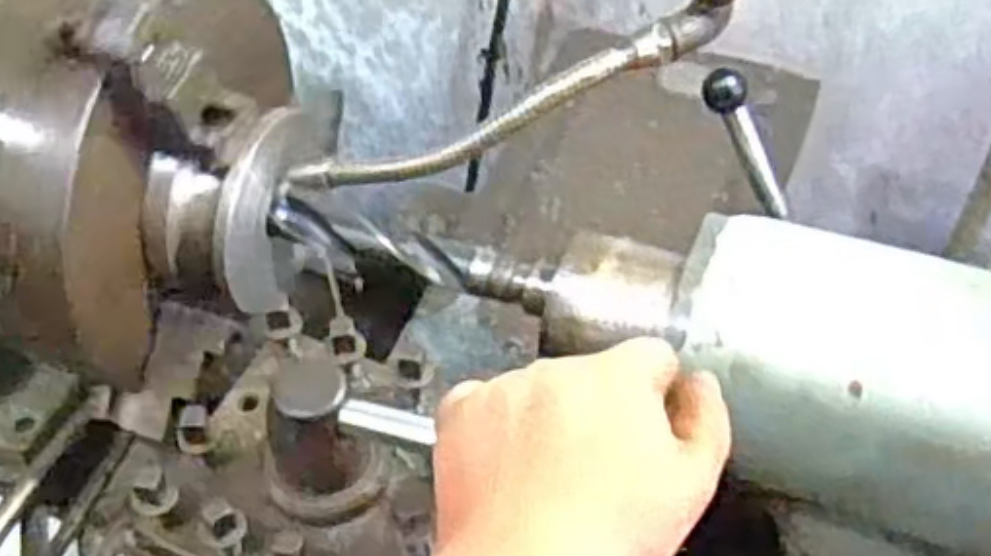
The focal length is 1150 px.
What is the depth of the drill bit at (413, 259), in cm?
66.4
